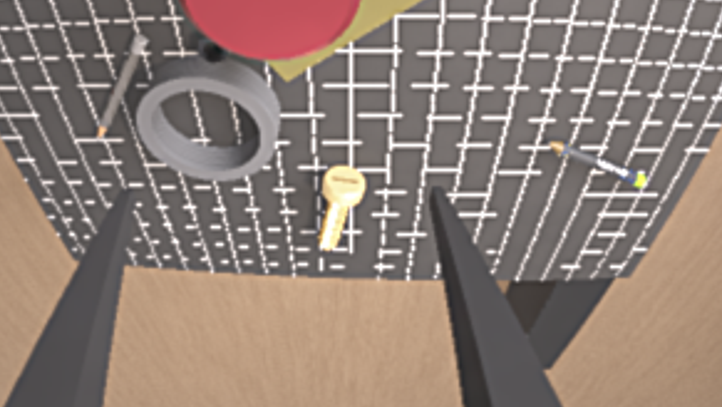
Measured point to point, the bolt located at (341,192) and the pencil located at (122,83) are 171 mm apart.
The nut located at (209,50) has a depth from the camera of 343 mm.
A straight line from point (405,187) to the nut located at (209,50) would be 187 mm long.
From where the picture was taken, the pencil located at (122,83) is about 359 mm away.
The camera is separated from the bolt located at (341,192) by 414 mm.
